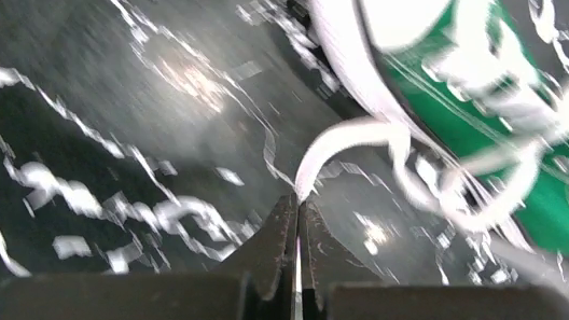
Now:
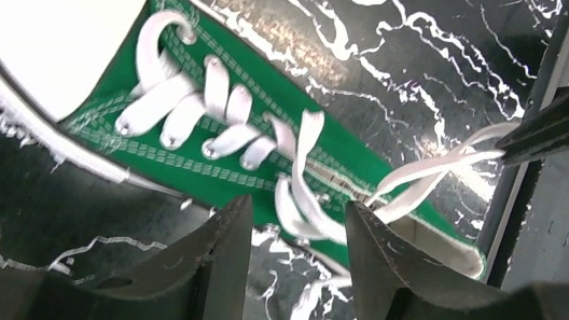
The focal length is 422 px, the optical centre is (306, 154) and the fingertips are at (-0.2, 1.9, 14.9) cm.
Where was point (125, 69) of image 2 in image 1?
[447, 18]
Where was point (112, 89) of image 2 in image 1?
[434, 34]
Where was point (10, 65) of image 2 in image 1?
out of view
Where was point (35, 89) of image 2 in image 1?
[375, 18]
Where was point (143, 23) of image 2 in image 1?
out of view
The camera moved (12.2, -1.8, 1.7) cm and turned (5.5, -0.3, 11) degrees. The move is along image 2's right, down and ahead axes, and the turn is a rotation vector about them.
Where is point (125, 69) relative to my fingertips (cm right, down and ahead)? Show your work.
In image 1: (447, 18)
Lens distortion: small
Corrected for the turn = (447, 18) rotated by (-5.5, 0.3, -11) degrees = (421, 37)
Disparity in x = 421 - 125 = 296 px
Pixels from centre = 421 - 306 = 115 px
Depth = (focal length * move right - pixels from centre * move ahead) / disparity = (422 * 12.2 - 115 * 1.7) / 296 = (5148.4 - 195.5) / 296 = 4952.9 / 296 = 16.7 cm
Right of the camera = (x - centre x) * depth / focal length = (125 - 306) * 16.7 / 422 = -7.2 cm
Down from the camera = (y - centre y) * depth / focal length = (69 - 154) * 16.7 / 422 = -3.4 cm
Offset = (right, down, depth) - fingertips = (-7.2, -3.4, 16.7) - (-0.2, 1.9, 14.9) = (-7.0, -5.3, 1.8) cm
Would closing now pinch that exact spot? no
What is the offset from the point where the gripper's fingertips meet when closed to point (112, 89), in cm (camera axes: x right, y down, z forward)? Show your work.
In image 1: (434, 34)
Lens distortion: small
Corrected for the turn = (434, 34) rotated by (-5.5, 0.3, -11) degrees = (412, 55)
Disparity in x = 412 - 112 = 300 px
Pixels from centre = 412 - 306 = 106 px
Depth = (focal length * move right - pixels from centre * move ahead) / disparity = (422 * 12.2 - 106 * 1.7) / 300 = (5148.4 - 180.2) / 300 = 4968.2 / 300 = 16.6 cm
Right of the camera = (x - centre x) * depth / focal length = (112 - 306) * 16.6 / 422 = -7.6 cm
Down from the camera = (y - centre y) * depth / focal length = (89 - 154) * 16.6 / 422 = -2.6 cm
Offset = (right, down, depth) - fingertips = (-7.6, -2.6, 16.6) - (-0.2, 1.9, 14.9) = (-7.4, -4.5, 1.7) cm
Would closing now pinch that exact spot? no
